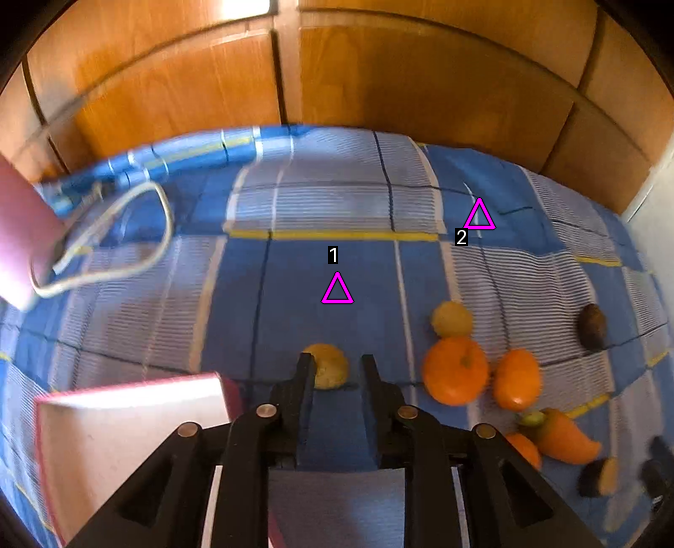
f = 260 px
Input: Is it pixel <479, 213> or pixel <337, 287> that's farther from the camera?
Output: pixel <479, 213>
